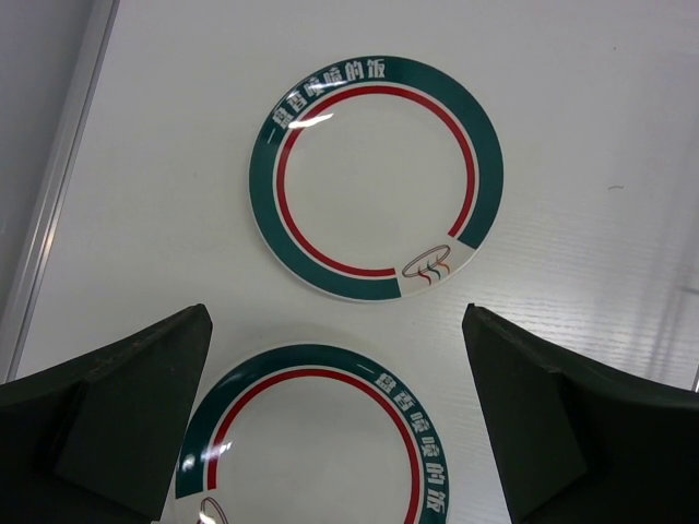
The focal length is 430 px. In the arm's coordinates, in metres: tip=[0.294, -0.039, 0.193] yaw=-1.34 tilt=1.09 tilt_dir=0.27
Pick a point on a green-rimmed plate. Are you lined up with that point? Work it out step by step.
Green-rimmed plate: pixel (317, 448)
Going straight down, the gripper lands at: (362, 337)
Gap right in the image ~ -0.035 m
Gap up in the image ~ -0.081 m
Image right, in the arm's axes = (cos(yaw), sin(yaw)) = (cos(-1.34), sin(-1.34)) = (0.229, -0.973)
Image up, in the arm's axes = (-sin(yaw), cos(yaw)) = (0.973, 0.229)
Move = gap right * image right + gap up * image up = -0.035 * (0.229, -0.973) + (-0.081) * (0.973, 0.229) = (-0.087, 0.016) m
New position = tip + move = (0.294, -0.039) + (-0.087, 0.016) = (0.207, -0.023) m
Length of the move = sqrt((-0.087)**2 + 0.016**2) = 0.088 m
Lined up (within 0.02 m)? 0.088 >= 0.02, so no
